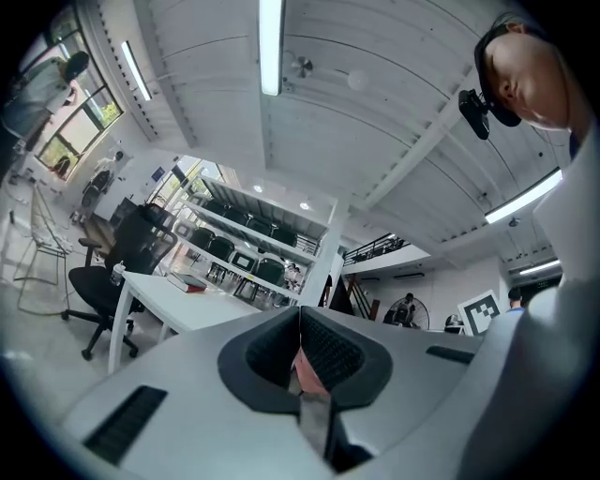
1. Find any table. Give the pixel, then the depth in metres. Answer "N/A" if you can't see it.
202,305, 0.72 meters
